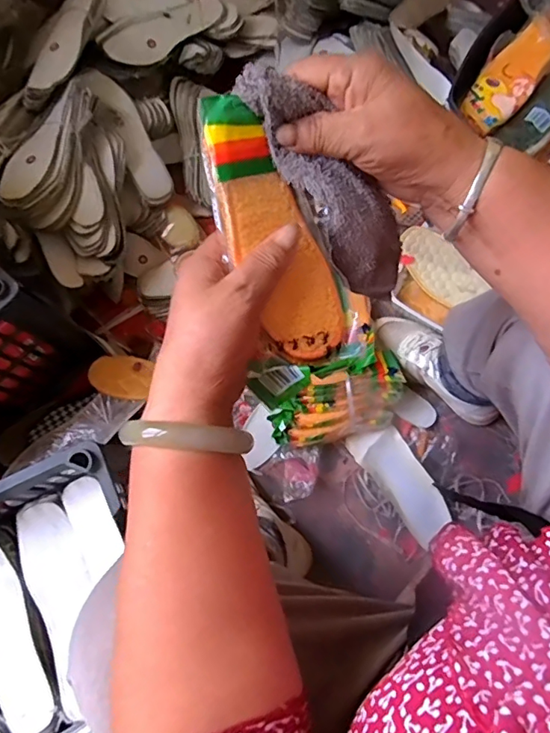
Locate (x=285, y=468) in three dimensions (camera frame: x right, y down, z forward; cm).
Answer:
(1.8, 16.0, 78.4)

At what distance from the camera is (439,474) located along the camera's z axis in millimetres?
780

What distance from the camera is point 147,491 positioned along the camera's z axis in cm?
26.5

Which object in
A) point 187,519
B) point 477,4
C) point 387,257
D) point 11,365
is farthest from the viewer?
point 477,4

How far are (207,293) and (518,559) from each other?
231 millimetres

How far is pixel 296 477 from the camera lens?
77.4 centimetres

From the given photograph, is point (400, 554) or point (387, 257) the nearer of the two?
point (387, 257)

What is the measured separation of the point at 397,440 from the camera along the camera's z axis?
0.771 m

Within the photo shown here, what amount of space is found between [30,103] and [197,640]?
0.819m

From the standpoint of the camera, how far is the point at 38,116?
0.782 metres

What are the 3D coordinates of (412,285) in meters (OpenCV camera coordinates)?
(0.224, -0.133, 0.793)

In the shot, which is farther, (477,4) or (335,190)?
(477,4)

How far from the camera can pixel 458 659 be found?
25.5 cm

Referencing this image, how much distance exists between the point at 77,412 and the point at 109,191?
0.352 metres

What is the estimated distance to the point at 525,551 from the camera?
28.4cm

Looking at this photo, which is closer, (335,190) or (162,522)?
(162,522)

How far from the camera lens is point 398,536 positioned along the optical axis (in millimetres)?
761

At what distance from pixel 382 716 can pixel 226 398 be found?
186mm

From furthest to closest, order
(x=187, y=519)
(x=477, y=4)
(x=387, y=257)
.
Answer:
(x=477, y=4), (x=387, y=257), (x=187, y=519)

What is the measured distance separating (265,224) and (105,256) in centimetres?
54.1

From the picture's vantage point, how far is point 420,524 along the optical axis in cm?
74.7

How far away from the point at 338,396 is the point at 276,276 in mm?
485

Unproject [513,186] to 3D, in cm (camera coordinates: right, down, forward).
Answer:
(13.7, -10.3, 27.5)
